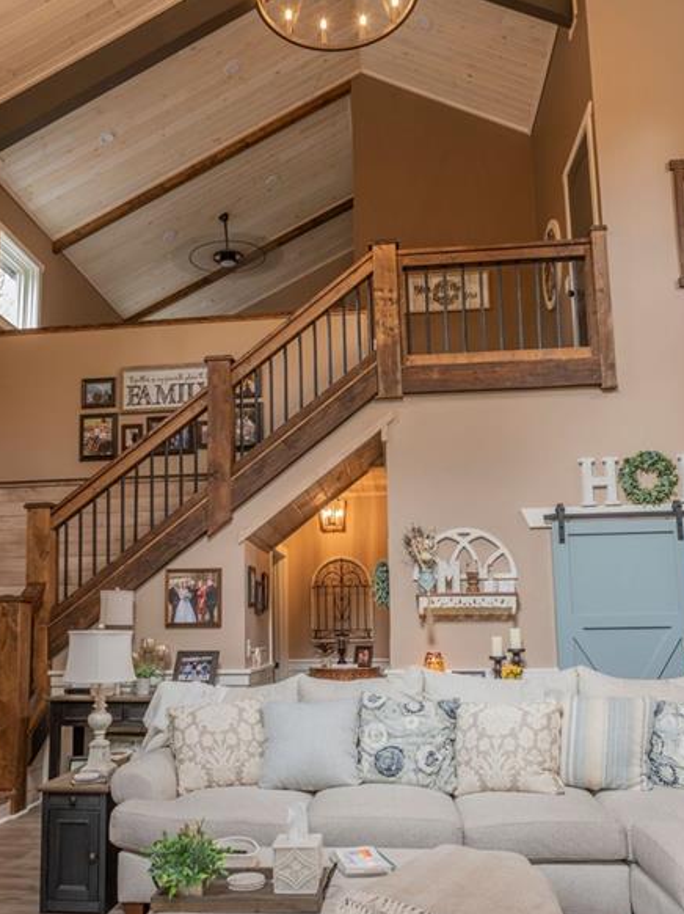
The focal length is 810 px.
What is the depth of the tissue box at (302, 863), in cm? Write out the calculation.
Edge pixels: (293, 831), (293, 895)
Real span ≈ 19.2 cm
Apparent span = 895 - 831 = 64 px
Distance = focal length · real span / apparent span = 810 · 19.2 / 64 = 243.0 cm
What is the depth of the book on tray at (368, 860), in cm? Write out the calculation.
Edge pixels: (335, 863), (393, 861)
Real span ≈ 19.9 cm
Apparent span = √((393 - 335)² + (863 - 861)²) = 58 px
Distance = focal length · real span / apparent span = 810 · 19.9 / 58 = 277.9 cm
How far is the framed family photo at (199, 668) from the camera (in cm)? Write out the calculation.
Edge pixels: (173, 668), (219, 668)
Real span ≈ 32.8 cm
Apparent span = 219 - 173 = 46 px
Distance = focal length · real span / apparent span = 810 · 32.8 / 46 = 577.6 cm
